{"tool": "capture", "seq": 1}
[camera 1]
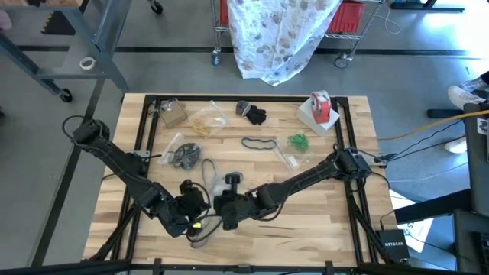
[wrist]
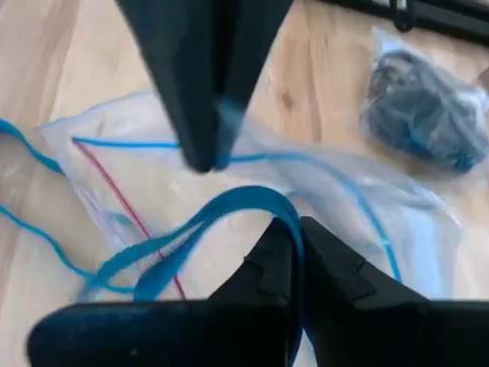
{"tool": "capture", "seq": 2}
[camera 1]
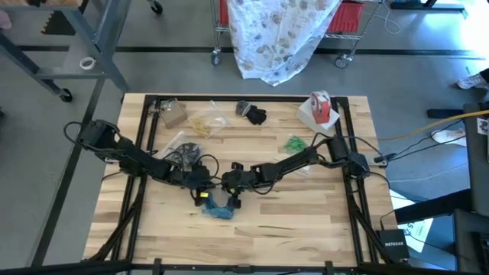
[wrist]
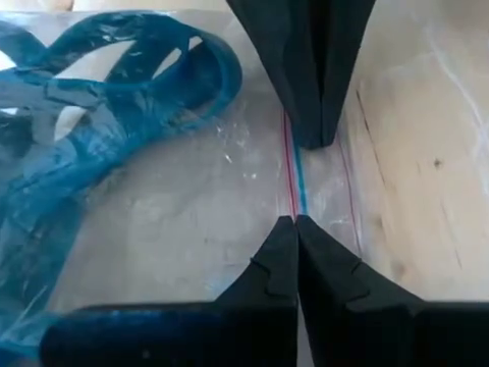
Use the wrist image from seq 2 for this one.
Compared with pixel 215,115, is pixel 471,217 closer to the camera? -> yes
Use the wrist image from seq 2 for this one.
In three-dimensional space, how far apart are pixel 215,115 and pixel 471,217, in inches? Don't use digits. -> four inches
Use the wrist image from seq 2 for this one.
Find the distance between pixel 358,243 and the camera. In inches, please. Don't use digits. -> four inches
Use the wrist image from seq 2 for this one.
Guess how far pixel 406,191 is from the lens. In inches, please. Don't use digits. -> four inches
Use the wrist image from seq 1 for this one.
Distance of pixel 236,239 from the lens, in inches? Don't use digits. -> ten inches
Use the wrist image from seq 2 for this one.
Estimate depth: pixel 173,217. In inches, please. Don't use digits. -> five inches
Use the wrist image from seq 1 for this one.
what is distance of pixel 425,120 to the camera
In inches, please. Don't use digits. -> eleven inches
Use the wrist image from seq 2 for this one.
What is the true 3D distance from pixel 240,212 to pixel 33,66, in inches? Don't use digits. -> four inches
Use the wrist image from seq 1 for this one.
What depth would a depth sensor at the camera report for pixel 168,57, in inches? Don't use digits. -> three inches
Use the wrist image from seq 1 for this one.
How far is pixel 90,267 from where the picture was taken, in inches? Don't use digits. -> eight inches
